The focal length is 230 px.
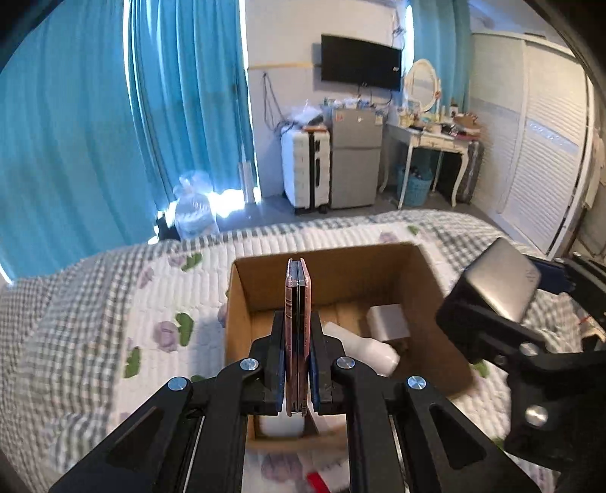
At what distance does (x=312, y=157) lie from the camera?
4.872ft

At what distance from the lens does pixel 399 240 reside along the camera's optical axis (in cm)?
40.7

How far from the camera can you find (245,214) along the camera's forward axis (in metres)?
1.912

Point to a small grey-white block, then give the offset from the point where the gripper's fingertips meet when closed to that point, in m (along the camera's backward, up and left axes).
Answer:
(388, 322), offset (-0.145, -0.046, -0.122)

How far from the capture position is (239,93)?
1.483m

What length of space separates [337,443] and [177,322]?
0.849ft

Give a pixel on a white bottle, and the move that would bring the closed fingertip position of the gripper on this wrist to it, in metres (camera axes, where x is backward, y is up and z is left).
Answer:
(364, 345), offset (-0.112, -0.062, -0.079)

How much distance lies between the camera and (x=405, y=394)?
62 millimetres

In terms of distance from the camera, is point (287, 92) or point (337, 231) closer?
point (337, 231)

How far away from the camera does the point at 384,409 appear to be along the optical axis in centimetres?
5.4

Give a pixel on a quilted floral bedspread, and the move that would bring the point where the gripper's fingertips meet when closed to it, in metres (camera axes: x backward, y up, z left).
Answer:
(152, 315), offset (-0.162, -0.047, 0.210)

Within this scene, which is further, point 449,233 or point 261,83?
point 261,83

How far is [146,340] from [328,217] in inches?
63.92

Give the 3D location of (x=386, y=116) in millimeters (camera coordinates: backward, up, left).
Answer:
(-1619, 1227, -798)

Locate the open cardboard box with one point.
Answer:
[242,296]

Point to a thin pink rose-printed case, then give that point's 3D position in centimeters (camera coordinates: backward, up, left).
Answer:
(297, 303), at (-8.6, -1.6, -0.1)

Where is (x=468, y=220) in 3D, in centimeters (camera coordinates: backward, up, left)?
(-46.4, 9.8, -44.1)

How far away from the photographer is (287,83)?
1.437 meters

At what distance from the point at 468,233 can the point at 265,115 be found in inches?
68.17

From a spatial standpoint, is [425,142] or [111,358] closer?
[111,358]

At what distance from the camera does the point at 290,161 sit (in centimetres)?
155.0

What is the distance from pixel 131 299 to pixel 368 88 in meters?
2.116
